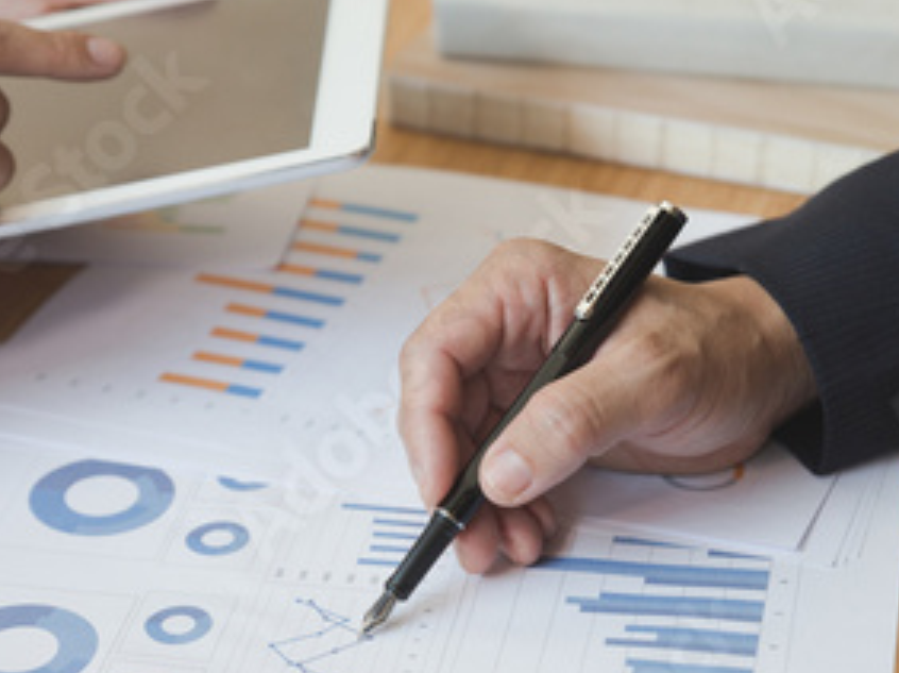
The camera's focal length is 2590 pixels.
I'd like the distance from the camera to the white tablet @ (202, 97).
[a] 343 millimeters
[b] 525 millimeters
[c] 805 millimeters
c
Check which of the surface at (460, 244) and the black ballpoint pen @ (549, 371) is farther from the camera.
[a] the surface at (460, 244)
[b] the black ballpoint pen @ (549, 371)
a
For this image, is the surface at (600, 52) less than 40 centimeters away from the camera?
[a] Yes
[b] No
b
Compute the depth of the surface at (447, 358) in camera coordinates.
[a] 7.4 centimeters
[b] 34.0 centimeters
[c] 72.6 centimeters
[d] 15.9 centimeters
c
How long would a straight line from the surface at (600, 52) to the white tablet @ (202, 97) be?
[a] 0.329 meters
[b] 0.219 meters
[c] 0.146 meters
c
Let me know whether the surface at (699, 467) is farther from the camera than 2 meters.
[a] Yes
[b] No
b
